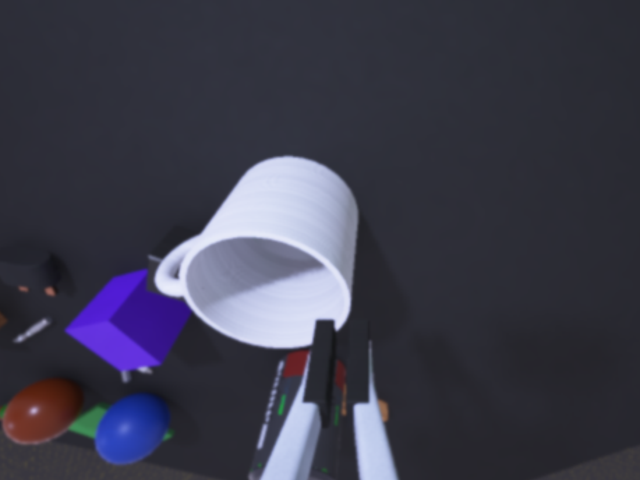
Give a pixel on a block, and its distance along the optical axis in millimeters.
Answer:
(130, 323), 276 millimeters

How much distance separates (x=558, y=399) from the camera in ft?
1.164

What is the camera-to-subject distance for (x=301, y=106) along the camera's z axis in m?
0.195

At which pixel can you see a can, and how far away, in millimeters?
(279,413), 303 millimeters

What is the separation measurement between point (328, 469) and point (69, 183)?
29.6 cm

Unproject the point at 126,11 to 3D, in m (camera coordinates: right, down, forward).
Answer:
(-0.098, -0.119, 0.182)

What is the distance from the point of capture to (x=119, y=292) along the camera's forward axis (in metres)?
0.291

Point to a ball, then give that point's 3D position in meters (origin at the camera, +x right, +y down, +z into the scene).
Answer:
(133,429), at (-0.200, 0.209, 0.401)

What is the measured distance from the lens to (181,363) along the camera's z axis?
0.400 metres

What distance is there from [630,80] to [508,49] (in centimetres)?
7.3

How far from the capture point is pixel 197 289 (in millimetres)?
196

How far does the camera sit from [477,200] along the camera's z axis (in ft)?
0.699

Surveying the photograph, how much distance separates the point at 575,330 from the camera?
0.914 feet

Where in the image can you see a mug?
(269, 271)

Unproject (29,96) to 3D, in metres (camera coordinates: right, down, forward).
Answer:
(-0.171, -0.087, 0.222)

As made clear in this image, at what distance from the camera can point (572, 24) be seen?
144 millimetres
